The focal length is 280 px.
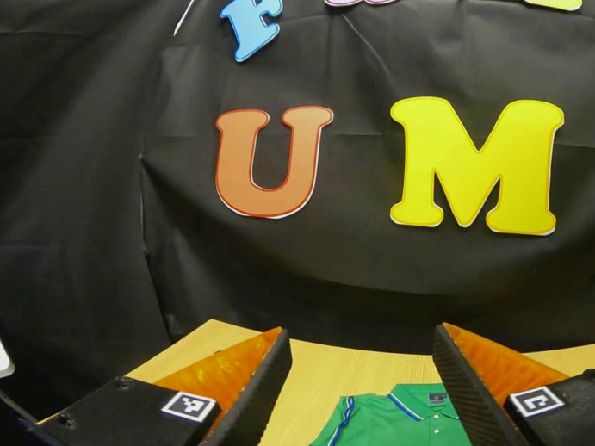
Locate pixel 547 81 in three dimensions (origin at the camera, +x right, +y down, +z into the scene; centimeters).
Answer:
(42.7, -29.7, 27.6)

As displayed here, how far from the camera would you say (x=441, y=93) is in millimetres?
396

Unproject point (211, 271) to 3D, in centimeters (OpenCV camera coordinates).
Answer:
(-24.0, 14.9, 72.3)

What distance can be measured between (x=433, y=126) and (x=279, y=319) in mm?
617

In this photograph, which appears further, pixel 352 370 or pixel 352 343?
pixel 352 343

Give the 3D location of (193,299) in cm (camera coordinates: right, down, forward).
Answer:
(-33.2, 26.2, 78.5)

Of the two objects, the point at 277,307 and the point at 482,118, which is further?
the point at 277,307

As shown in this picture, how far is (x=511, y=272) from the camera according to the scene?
0.408 meters

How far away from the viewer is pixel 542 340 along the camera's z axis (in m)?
0.403

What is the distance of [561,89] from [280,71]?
0.603 meters

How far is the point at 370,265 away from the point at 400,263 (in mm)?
62

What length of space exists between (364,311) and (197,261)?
0.465 metres

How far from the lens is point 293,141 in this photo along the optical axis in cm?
55.8

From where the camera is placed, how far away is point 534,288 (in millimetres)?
391

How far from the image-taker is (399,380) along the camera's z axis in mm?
437

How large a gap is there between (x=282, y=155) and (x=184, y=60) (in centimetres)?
49.8

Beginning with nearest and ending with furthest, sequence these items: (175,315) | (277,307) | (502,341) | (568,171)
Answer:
(568,171) < (502,341) < (277,307) < (175,315)

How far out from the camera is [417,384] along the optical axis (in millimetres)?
410

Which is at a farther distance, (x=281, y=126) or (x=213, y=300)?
(x=213, y=300)

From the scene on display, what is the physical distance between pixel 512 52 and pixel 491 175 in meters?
0.287

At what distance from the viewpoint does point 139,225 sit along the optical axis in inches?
28.86

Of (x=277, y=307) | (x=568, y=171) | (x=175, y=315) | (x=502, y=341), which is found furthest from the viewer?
(x=175, y=315)

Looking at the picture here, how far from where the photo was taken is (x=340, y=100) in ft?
1.650
